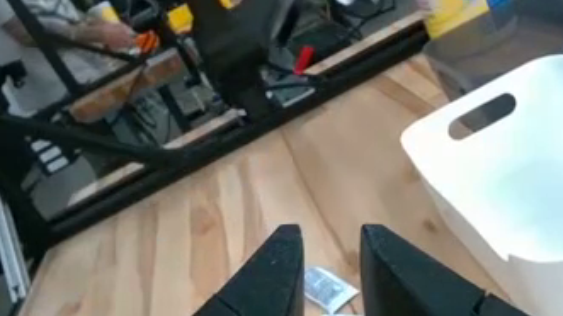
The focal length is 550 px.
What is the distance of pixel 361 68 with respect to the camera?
79.6cm

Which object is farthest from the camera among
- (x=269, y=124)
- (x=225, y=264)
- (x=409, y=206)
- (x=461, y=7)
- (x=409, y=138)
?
(x=269, y=124)

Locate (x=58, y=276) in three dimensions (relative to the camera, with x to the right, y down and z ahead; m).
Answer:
(-0.281, 0.149, 0.706)

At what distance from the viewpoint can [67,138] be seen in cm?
77.0

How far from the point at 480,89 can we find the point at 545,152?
0.069 m

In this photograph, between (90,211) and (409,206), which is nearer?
(409,206)

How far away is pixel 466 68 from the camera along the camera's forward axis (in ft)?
1.808

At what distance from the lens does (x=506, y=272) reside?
0.301 m

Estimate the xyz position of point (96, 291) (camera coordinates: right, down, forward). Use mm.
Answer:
(-205, 147, 616)

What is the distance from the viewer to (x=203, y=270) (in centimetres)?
54.5

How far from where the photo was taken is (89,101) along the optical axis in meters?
1.776

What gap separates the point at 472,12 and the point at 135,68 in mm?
1357

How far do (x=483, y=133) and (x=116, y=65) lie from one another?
1666 millimetres

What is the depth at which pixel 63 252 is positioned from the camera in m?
0.768

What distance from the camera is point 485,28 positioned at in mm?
565

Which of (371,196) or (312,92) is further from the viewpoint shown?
(312,92)

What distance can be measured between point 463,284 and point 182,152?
74.8 centimetres

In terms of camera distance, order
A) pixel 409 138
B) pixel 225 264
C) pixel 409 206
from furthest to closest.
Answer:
pixel 225 264 → pixel 409 206 → pixel 409 138

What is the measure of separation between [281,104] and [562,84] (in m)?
0.453

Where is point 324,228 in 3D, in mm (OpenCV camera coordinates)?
(39, 64, 509)

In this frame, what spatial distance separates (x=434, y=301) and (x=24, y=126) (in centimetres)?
77.1

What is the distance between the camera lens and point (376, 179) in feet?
1.772

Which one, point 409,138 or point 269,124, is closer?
point 409,138
